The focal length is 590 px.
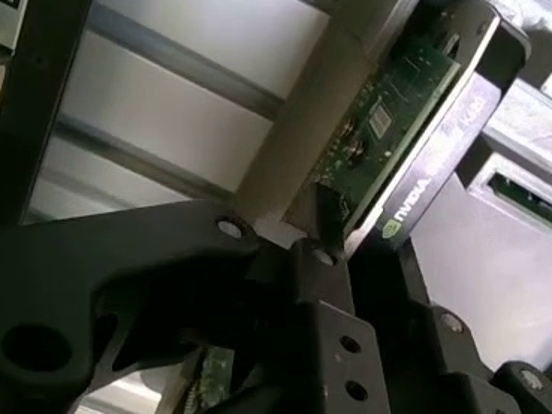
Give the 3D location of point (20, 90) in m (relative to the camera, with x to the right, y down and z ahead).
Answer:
(-0.076, -0.034, 0.186)

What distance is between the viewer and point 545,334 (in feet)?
0.74

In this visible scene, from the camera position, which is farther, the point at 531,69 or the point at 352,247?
the point at 531,69

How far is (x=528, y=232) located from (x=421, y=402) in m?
0.13

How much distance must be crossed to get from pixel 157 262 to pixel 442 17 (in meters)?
0.09

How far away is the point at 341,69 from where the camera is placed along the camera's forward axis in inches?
7.46

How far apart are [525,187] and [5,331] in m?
0.16

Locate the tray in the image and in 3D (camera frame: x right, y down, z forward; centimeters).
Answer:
[521,271], at (9.2, 2.4, 21.4)

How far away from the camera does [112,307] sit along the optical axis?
0.09 meters

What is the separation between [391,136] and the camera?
138mm

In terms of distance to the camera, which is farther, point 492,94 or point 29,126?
point 29,126

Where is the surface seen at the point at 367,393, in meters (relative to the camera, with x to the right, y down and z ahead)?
(0.013, 0.026, 0.080)

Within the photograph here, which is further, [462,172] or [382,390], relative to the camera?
[462,172]

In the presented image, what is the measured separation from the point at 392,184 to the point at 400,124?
1.4 centimetres

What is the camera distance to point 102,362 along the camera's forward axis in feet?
0.31

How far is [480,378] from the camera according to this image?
106 millimetres

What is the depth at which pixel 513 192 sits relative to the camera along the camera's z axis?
17.9cm

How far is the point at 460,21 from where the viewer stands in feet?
0.43
